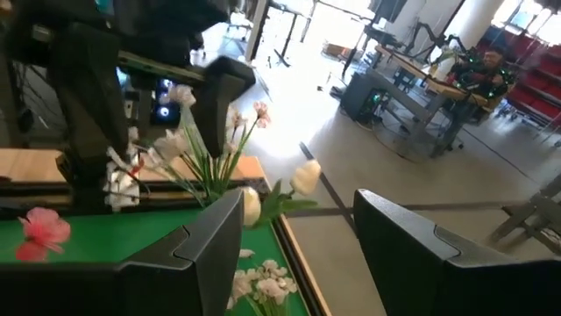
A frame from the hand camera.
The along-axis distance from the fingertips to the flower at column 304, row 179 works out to 196 millimetres.
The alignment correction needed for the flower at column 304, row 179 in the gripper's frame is 18 millimetres right and 83 millimetres down.
